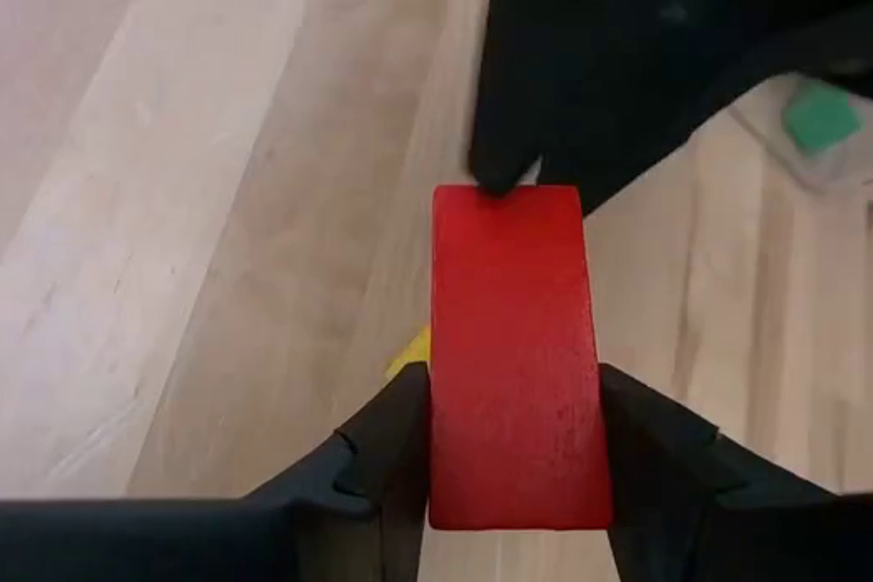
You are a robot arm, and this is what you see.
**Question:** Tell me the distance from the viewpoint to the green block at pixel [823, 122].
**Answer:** 11.6 inches

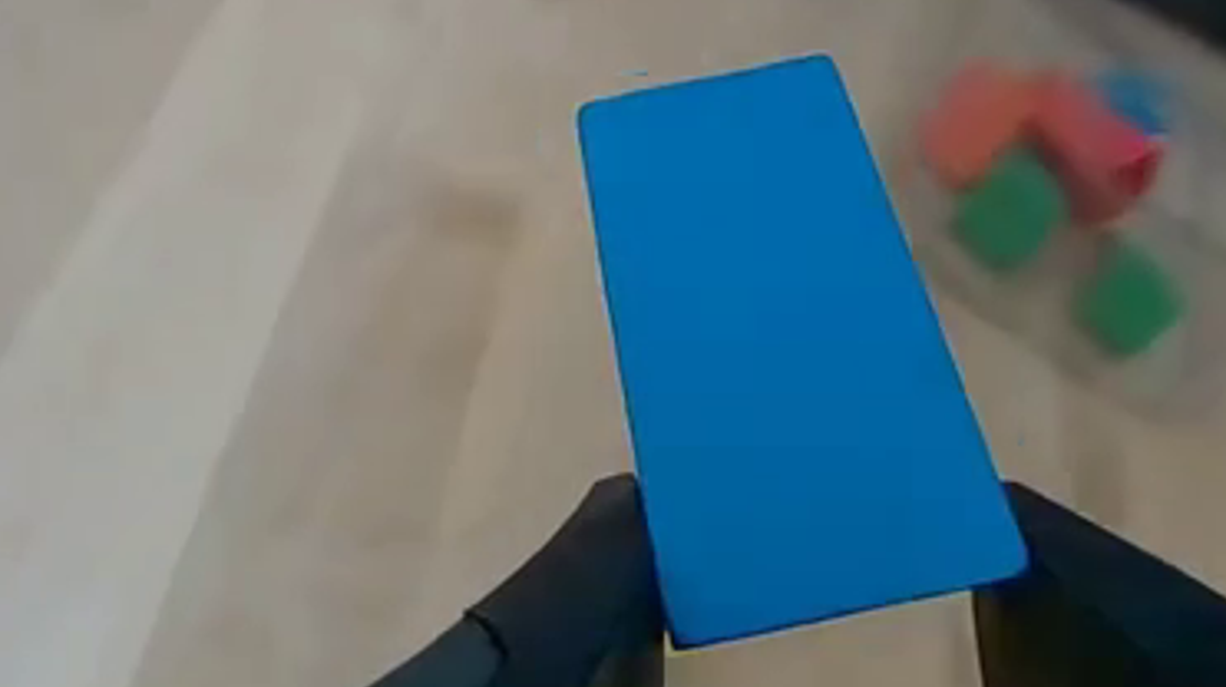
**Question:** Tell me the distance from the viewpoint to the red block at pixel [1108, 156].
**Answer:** 15.9 inches

